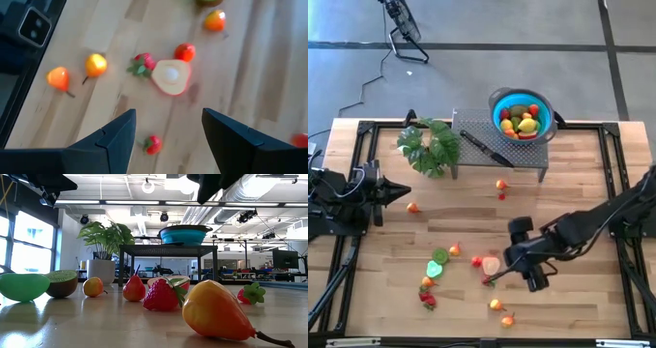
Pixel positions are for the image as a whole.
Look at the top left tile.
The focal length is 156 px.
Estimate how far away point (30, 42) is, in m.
0.21
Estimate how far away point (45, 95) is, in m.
0.24
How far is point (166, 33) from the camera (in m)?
0.26
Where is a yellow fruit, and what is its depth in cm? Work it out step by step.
Location: (95, 64)
Endpoints: (95, 53), (95, 77)
Span in the image = 77 - 53 = 24 px
Real span ≈ 3.5 cm
Depth = focal length * real span / span in the image = 156 * 3.5 / 24 = 22.8 cm
